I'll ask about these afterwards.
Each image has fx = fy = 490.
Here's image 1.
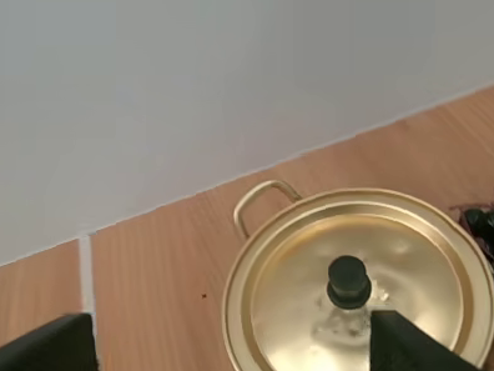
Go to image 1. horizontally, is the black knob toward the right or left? Right.
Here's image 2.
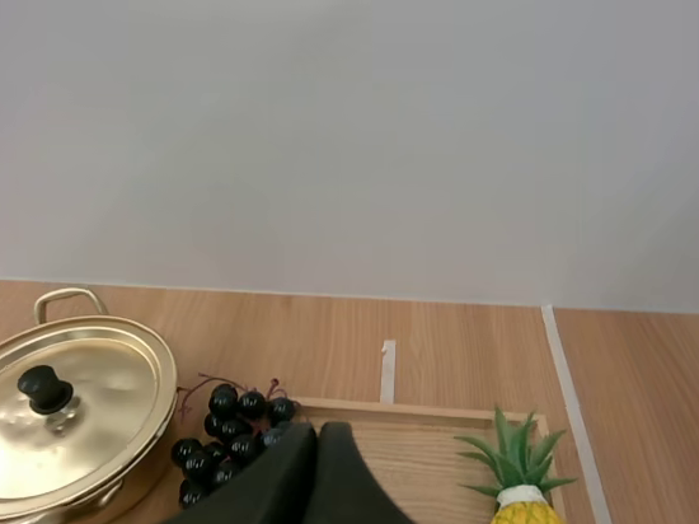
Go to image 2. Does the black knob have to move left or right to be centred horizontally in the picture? Right.
